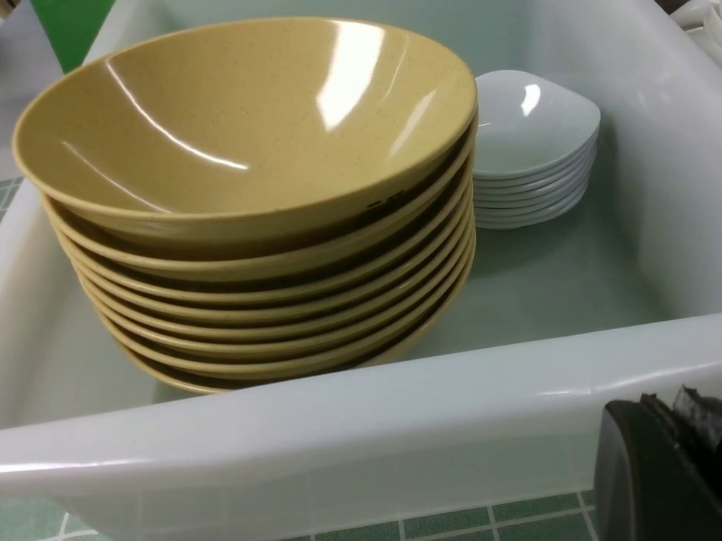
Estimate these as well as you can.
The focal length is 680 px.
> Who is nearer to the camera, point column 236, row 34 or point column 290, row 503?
That would be point column 290, row 503.
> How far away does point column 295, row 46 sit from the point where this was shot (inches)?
About 16.7 in.
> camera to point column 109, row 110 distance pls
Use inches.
Maybe 15.3 in.
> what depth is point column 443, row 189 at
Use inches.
12.6 in or so.
